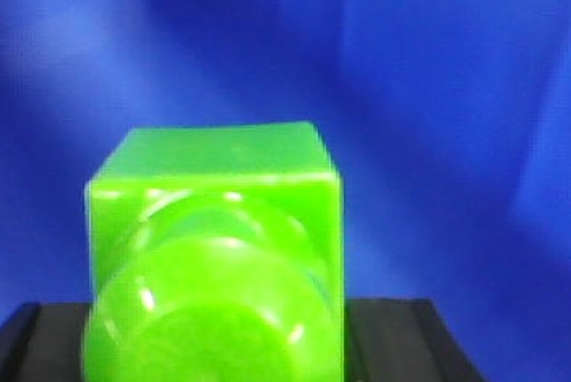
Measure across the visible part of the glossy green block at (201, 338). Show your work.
Real span ≈ 2.8 cm
Edge pixels: (85, 338), (343, 338)
Apparent span = 343 − 85 = 258 px
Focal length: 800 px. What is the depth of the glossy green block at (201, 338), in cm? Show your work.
Distance = focal length × real span / apparent span = 800 × 2.8 / 258 = 8.7 cm
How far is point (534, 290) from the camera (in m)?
0.362
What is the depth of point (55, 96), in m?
0.470
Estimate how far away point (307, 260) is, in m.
0.095
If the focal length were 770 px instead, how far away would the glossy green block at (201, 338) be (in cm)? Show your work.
Distance = focal length × real span / apparent span = 770 × 2.8 / 258 = 8.4 cm
